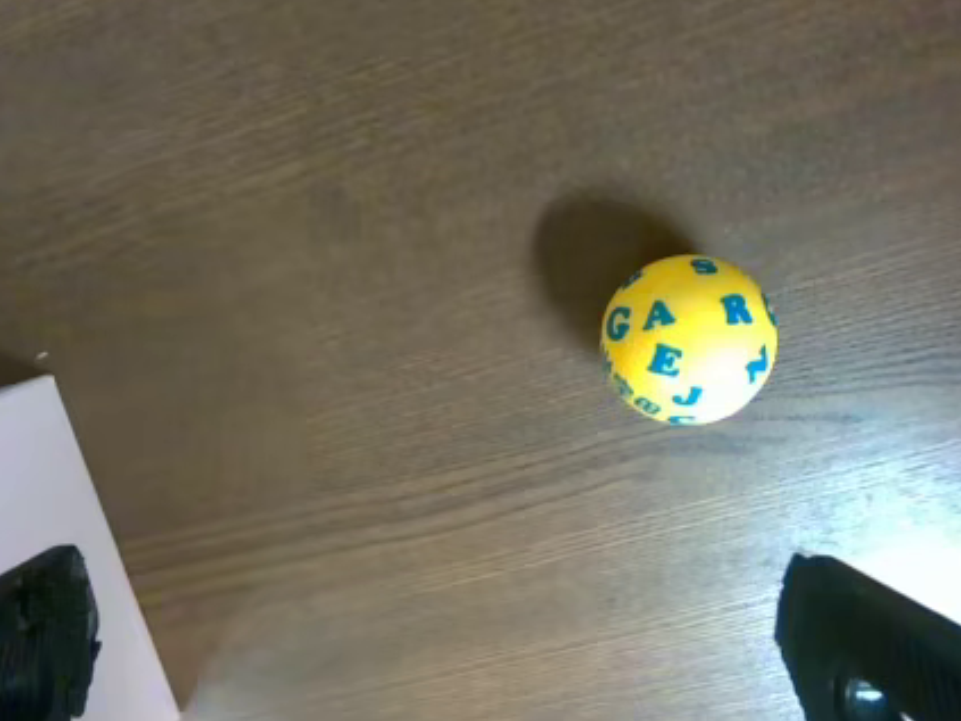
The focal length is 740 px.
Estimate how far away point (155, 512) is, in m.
0.355
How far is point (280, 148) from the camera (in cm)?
32.4
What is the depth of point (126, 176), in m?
0.331
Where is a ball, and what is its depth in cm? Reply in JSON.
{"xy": [691, 335], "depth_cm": 26.1}
